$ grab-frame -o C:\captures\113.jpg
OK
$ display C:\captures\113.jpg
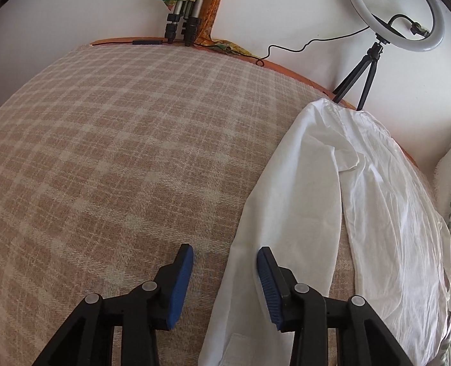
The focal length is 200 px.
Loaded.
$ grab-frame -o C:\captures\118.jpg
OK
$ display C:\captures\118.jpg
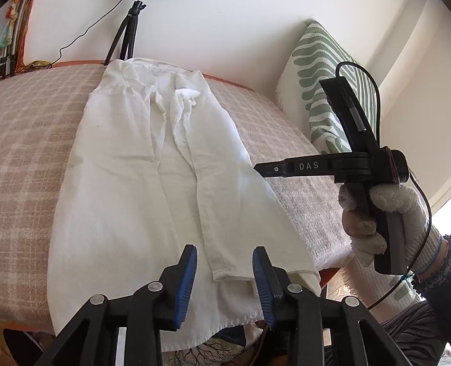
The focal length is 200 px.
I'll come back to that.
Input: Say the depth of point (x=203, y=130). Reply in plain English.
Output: It's about 0.295 meters away.
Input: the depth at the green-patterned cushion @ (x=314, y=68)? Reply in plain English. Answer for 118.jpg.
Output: The camera is 0.552 meters from the green-patterned cushion @ (x=314, y=68).
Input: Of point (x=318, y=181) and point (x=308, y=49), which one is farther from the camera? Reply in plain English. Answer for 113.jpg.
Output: Farther: point (x=308, y=49)
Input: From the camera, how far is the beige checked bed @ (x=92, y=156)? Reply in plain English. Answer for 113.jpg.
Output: I'd say 0.145 meters.
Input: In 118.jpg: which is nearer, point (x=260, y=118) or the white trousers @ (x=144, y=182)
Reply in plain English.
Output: The nearer one is the white trousers @ (x=144, y=182).
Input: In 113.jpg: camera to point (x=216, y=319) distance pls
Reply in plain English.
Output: 0.099 meters or so.
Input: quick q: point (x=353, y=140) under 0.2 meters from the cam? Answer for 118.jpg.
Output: Yep
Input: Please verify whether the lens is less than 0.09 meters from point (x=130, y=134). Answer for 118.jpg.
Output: Nope
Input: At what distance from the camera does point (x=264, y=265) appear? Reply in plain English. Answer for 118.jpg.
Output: 0.092 meters or so.
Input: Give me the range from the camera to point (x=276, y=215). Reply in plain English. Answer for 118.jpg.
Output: Its depth is about 0.214 meters.
